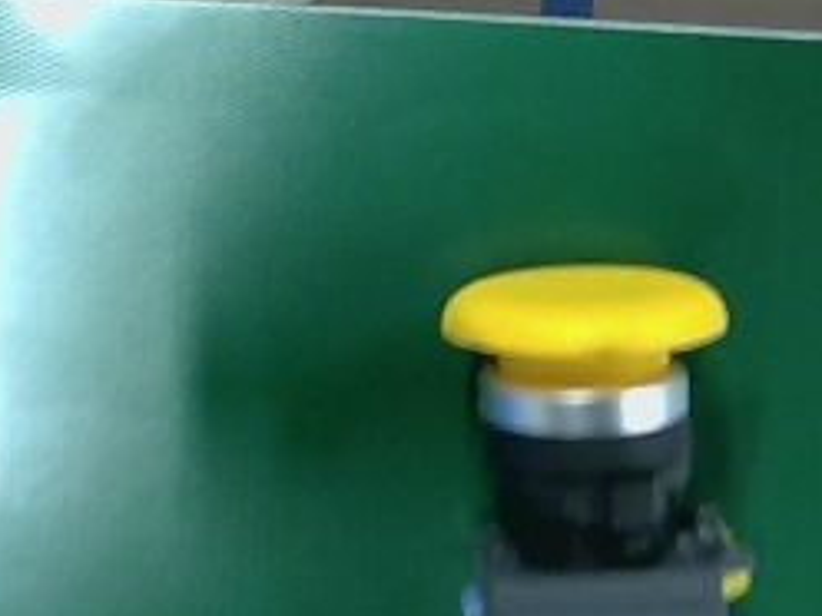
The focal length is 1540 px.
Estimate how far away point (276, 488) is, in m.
0.23
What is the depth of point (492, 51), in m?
0.23
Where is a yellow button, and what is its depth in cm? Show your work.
Pixel: (558, 322)
Edge pixels: (442, 326), (727, 326)
Size in the image = 727 - 442 = 285 px
Actual size ≈ 4.2 cm
Depth = focal length · actual size / size in the image = 1540 · 4.2 / 285 = 22.7 cm
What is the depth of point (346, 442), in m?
0.23
